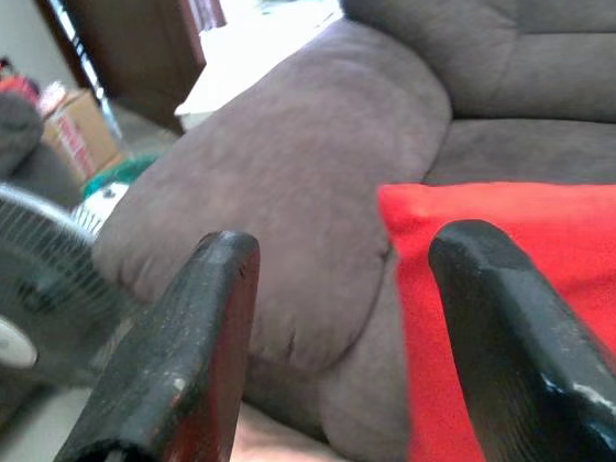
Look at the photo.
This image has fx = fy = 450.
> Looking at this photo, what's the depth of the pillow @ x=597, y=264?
24 cm
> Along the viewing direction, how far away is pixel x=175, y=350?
6 cm
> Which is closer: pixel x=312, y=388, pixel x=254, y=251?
Pixel x=254, y=251
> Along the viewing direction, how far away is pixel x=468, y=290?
8 cm
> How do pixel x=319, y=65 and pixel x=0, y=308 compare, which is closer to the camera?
Pixel x=0, y=308
